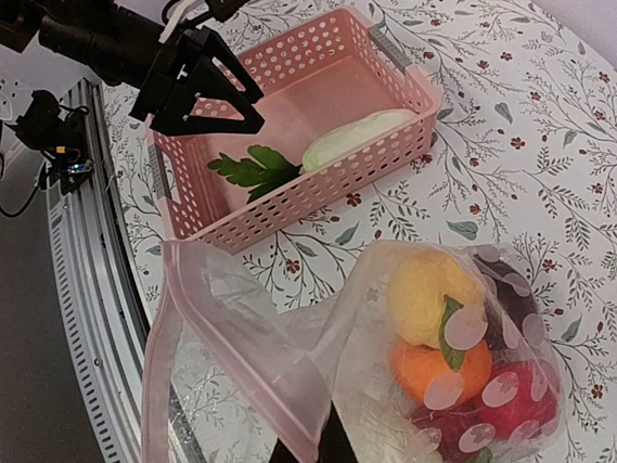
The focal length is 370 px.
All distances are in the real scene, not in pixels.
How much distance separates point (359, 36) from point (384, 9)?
0.14 metres

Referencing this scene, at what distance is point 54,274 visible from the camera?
48.3cm

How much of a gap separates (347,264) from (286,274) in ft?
0.21

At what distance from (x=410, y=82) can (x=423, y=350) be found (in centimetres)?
25.8

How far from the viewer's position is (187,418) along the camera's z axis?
1.162 feet

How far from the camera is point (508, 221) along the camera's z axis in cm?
33.9

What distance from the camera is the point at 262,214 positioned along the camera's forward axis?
1.148ft

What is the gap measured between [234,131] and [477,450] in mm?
302

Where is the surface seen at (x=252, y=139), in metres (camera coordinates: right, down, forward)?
(-0.072, -0.117, 0.457)

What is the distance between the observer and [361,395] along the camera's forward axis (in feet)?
0.75

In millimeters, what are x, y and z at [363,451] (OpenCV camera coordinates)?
(35, 141, 207)

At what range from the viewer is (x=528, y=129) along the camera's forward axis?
1.195 feet

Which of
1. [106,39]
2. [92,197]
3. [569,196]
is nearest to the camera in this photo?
[106,39]

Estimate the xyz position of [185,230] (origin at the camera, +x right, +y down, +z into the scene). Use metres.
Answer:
(-0.125, -0.001, 0.363)

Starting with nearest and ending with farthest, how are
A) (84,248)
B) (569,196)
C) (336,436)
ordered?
1. (336,436)
2. (569,196)
3. (84,248)

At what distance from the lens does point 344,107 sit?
436 millimetres

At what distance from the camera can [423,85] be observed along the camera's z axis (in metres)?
0.32

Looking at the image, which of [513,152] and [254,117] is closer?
[254,117]

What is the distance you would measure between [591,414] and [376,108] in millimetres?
411

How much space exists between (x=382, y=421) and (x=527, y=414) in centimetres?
10.3

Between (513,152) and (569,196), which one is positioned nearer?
(569,196)

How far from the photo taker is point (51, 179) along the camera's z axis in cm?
57.0

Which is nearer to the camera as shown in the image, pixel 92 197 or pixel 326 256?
pixel 326 256
